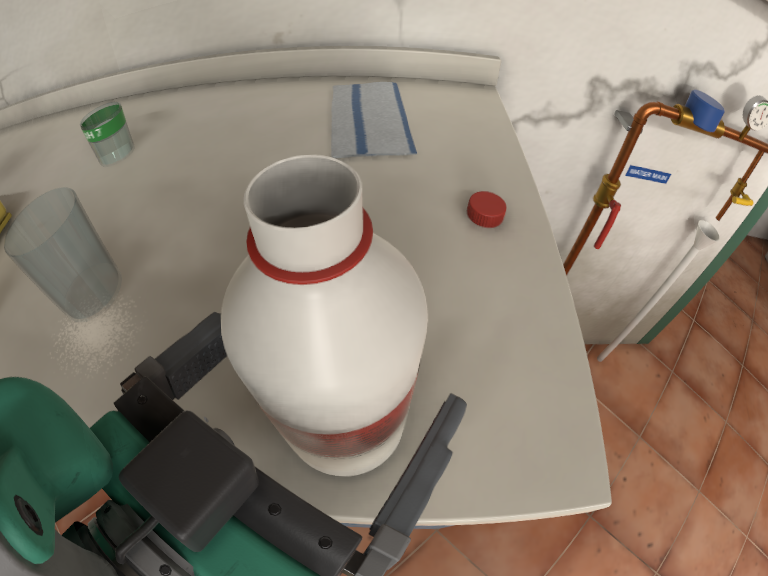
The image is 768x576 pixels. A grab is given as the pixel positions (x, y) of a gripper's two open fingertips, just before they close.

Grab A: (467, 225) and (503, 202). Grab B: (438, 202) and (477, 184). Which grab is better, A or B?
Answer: A

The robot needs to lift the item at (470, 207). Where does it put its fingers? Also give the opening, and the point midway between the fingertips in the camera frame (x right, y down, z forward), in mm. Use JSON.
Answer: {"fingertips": [[456, 204], [513, 221]], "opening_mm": 59, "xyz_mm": [100, -75, 383]}

